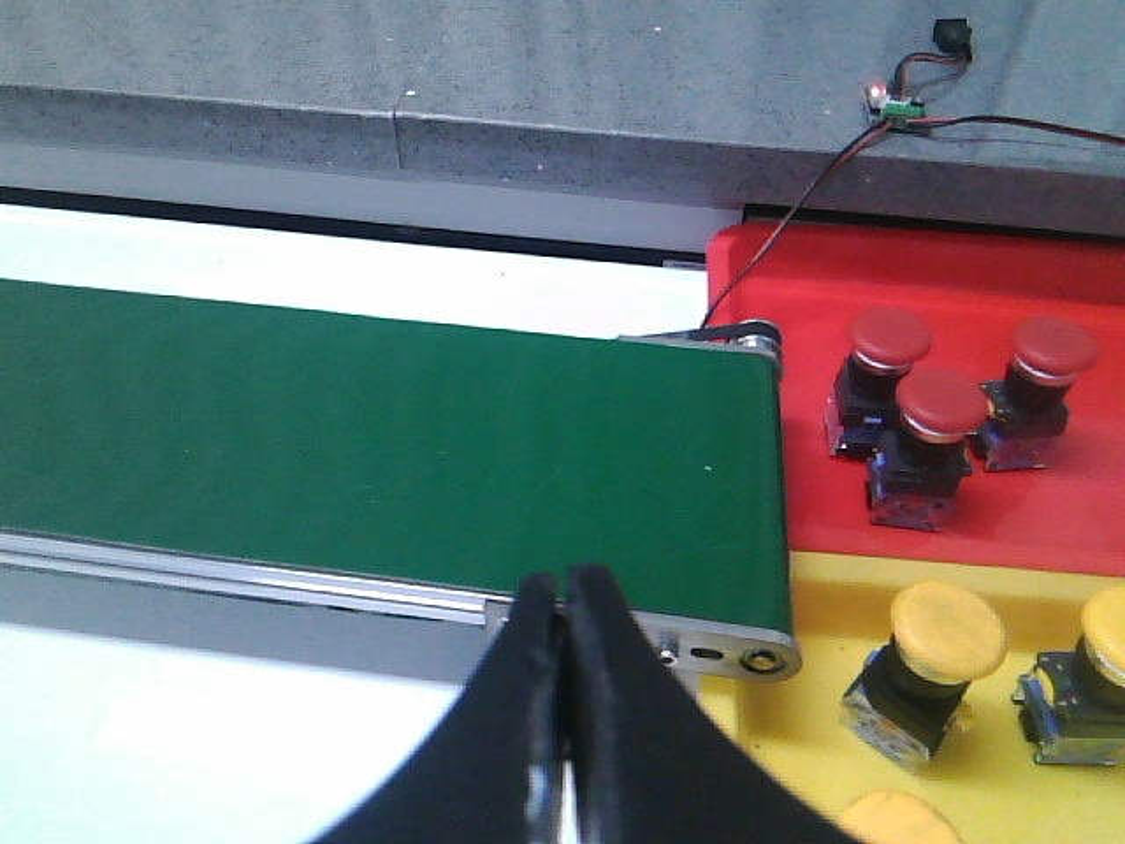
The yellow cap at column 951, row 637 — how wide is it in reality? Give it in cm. 3.6 cm
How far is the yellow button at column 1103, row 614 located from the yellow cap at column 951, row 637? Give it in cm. 5.7 cm
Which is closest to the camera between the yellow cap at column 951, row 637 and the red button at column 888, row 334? the yellow cap
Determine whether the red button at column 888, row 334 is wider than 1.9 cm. yes
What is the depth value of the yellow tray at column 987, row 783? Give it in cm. 33.2 cm
